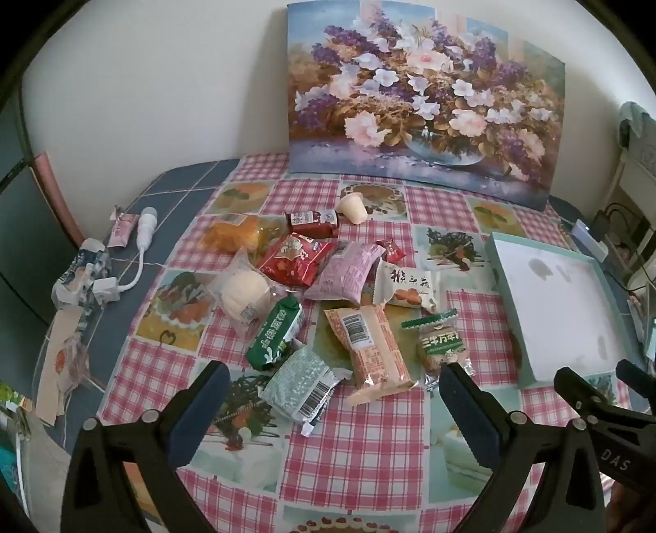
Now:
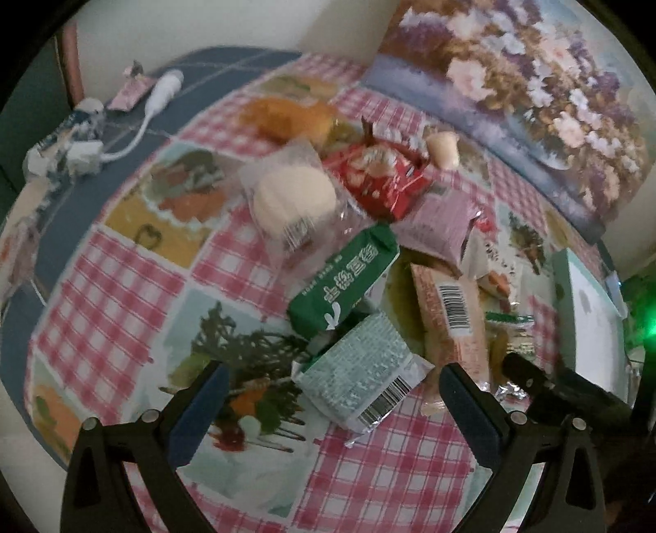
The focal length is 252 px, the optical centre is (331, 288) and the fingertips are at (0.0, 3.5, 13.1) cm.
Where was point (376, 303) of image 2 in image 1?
[305, 342]
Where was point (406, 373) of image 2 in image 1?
[324, 379]
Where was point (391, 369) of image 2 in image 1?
[313, 378]
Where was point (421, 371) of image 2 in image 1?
[338, 376]
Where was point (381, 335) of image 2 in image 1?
[304, 359]
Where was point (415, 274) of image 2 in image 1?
[327, 316]
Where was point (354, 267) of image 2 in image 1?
[275, 325]
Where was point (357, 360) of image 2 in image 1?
[291, 377]
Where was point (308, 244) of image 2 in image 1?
[256, 320]
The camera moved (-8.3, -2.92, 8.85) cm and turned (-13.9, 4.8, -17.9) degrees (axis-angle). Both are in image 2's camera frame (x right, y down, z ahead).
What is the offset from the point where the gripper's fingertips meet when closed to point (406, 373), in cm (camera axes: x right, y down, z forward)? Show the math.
Same point in image 1: (324, 379)
Lens distortion: small
With the camera's turn undone = (324, 379) rotated by (13.9, -4.8, 17.9) degrees = (287, 306)
Parallax in x = 287 - 406 = -119 px
Pixels from centre = 287 - 331 = -44 px
Depth = (focal length × move right - pixels from centre × move ahead) / parallax = (252 × (-8.3) - (-44) × 8.85) / (-119) = (-2091.6 - (-389.4)) / (-119) = -1702.2 / (-119) = 14.3 cm
Right of the camera ≈ 4.5 cm
Down from the camera ≈ 5.2 cm
From the fingertips = (right, down, depth) - fingertips = (4.5, 5.2, 14.3) - (0.0, 3.5, 13.1) = (4.5, 1.7, 1.2) cm
Between the fingers? no
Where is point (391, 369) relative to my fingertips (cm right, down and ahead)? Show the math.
Same point in image 1: (313, 378)
Lens distortion: small
With the camera's turn undone = (313, 378) rotated by (13.9, -4.8, 17.9) degrees = (277, 302)
Parallax in x = 277 - 391 = -114 px
Pixels from centre = 277 - 331 = -54 px
Depth = (focal length × move right - pixels from centre × move ahead) / parallax = (252 × (-8.3) - (-54) × 8.85) / (-114) = (-2091.6 - (-477.9)) / (-114) = -1613.7 / (-114) = 14.2 cm
Right of the camera ≈ 3.5 cm
Down from the camera ≈ 4.8 cm
From the fingertips = (right, down, depth) - fingertips = (3.5, 4.8, 14.2) - (0.0, 3.5, 13.1) = (3.5, 1.3, 1.1) cm
Between the fingers? maybe
